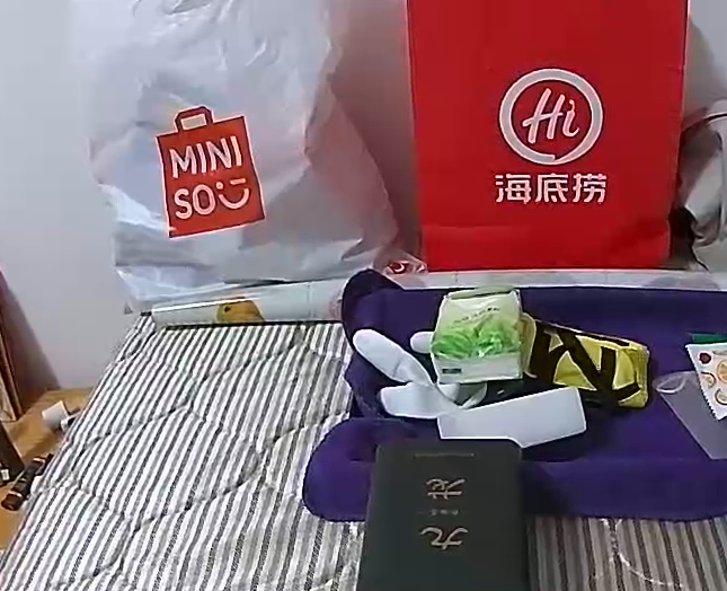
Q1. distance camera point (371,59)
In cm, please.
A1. 65.8 cm.

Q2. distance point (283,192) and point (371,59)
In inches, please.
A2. 7.6 in.

